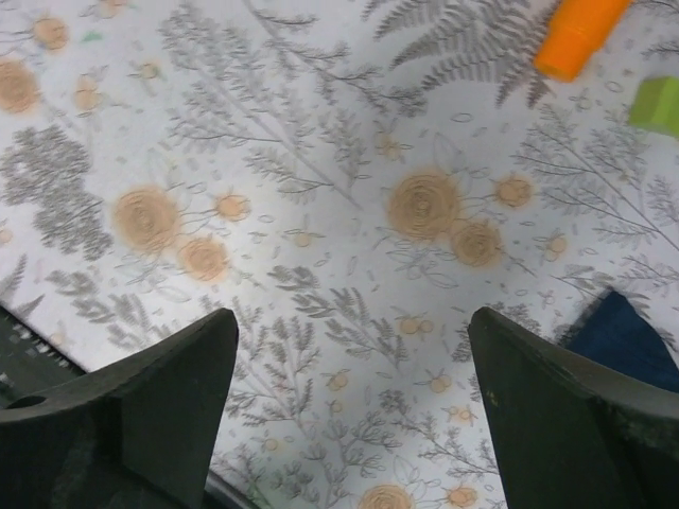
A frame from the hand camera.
**Looking down the gripper's axis, how far ahead of the tips is the navy underwear near (x=628, y=340)? Answer in centimetres. Reply in plain English.**
Around 6.6 cm forward.

**side-to-side offset of the navy underwear near (x=628, y=340) from fingertips
Answer in centimetres. Reply in plain English.**
About 17.6 cm to the right, I think.

